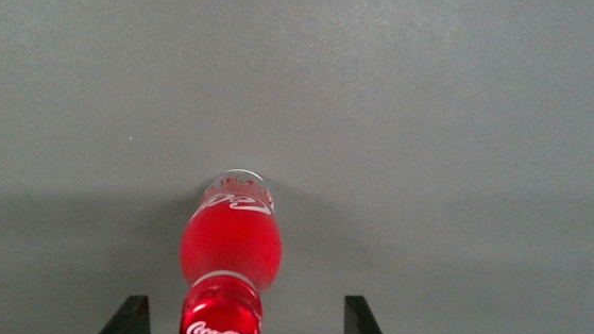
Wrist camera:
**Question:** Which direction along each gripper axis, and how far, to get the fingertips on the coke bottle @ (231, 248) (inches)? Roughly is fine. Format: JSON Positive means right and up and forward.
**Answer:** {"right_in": 0, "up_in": 1, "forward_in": 1}

